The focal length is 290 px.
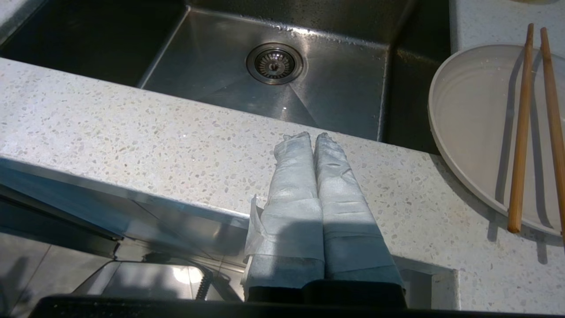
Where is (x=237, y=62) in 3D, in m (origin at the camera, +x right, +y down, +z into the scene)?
(-0.100, -0.208, 0.607)

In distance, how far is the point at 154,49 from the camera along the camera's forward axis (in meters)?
0.595

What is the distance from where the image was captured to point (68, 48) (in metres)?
0.409

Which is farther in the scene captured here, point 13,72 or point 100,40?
point 100,40

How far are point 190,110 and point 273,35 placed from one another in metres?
0.434

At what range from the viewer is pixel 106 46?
1.554ft

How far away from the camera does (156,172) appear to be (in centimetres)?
25.6

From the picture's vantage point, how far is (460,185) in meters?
0.264

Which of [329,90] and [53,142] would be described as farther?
[329,90]

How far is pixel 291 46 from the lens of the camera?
0.630 m

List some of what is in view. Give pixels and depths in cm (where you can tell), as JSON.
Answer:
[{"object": "plate", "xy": [472, 119]}, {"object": "sink", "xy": [247, 84], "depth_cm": 58.0}]

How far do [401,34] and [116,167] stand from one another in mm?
575

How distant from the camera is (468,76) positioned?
0.299 m

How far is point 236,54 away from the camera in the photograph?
618 millimetres

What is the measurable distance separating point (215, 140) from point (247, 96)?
0.308m

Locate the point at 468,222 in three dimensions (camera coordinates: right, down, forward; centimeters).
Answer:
(16.2, 5.6, 24.9)

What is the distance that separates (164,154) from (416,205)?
236 millimetres
